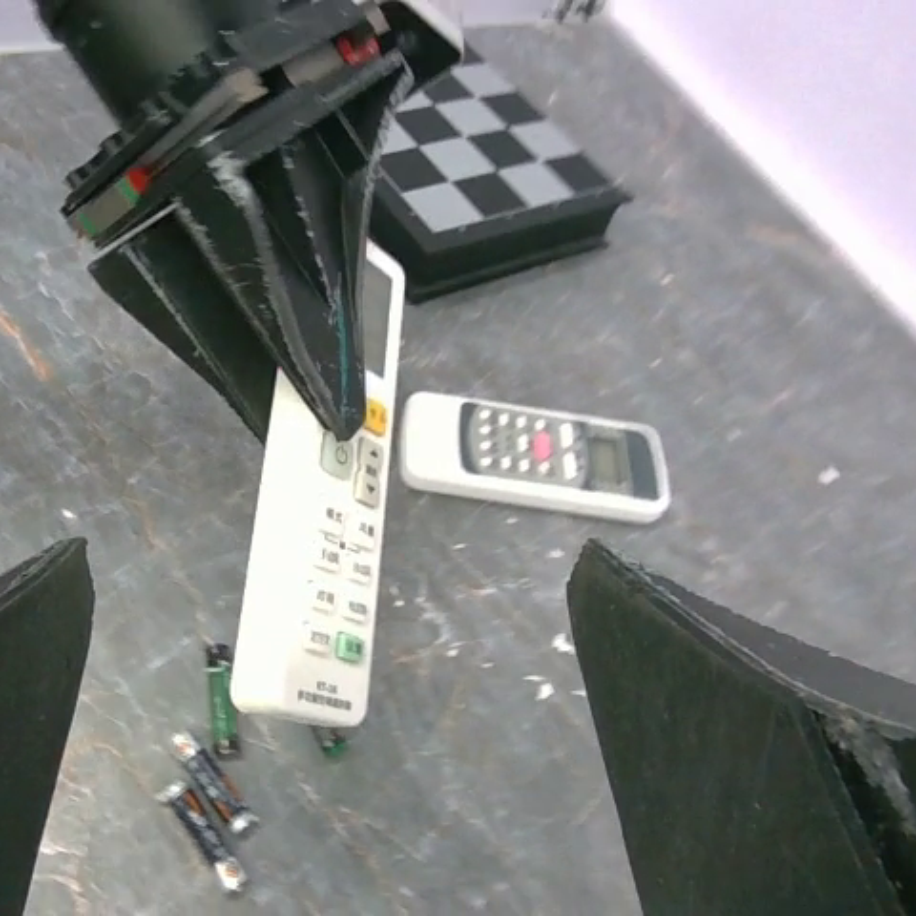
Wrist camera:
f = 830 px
By how much should the gripper move forward to bring its tips level with the white remote at (300, 668)? In millimeters, please. Just the number. 10
Should the jaws be shifted right to match up with the checkered board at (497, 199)? yes
how far till the fingertips are even with the checkered board
In millimeters, please. Just the number. 344
Compute the distance along the gripper's forward axis from the finger tips to the battery at (216, 787). In millimeters, please. Just the number. 16
